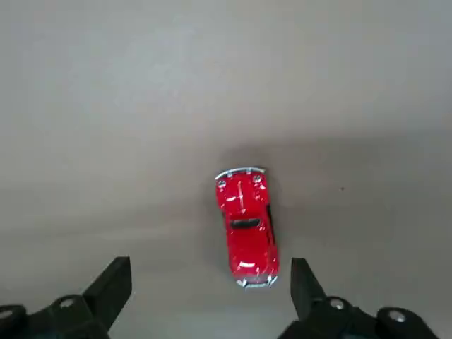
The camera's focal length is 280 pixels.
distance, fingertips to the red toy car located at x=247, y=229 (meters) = 0.08
